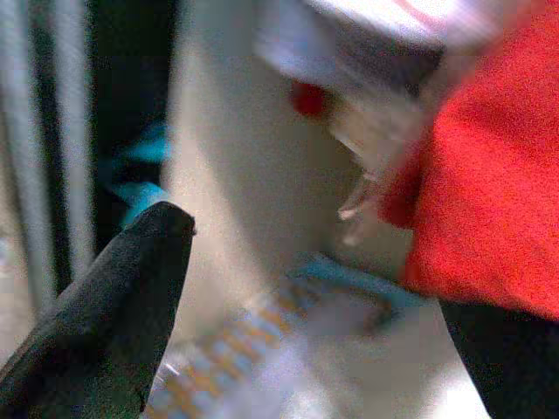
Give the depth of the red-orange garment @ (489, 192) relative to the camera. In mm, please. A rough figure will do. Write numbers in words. Sixty-two millimetres.
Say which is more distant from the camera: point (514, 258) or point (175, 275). Point (175, 275).
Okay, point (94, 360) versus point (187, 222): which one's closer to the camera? Point (94, 360).
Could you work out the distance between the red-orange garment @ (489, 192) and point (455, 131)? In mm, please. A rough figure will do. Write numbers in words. Fourteen millimetres.
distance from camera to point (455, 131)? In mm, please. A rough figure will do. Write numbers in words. Sixty-seven millimetres.
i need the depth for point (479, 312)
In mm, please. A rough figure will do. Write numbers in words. Sixty-six millimetres.
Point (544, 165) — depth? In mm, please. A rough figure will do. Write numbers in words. Fifty-eight millimetres.
